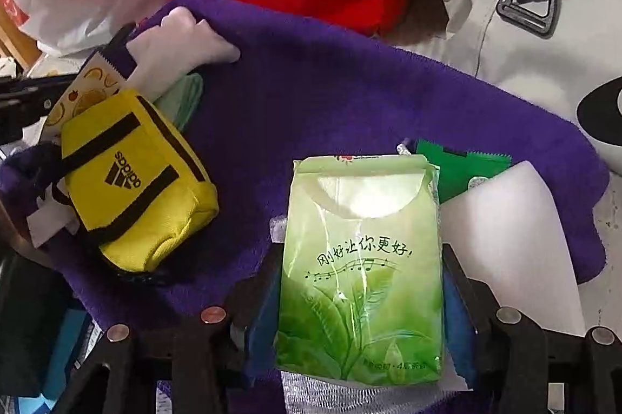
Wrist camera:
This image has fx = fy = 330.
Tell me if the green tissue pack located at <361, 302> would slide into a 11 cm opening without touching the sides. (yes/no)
yes
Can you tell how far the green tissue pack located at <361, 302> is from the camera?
3.7 in
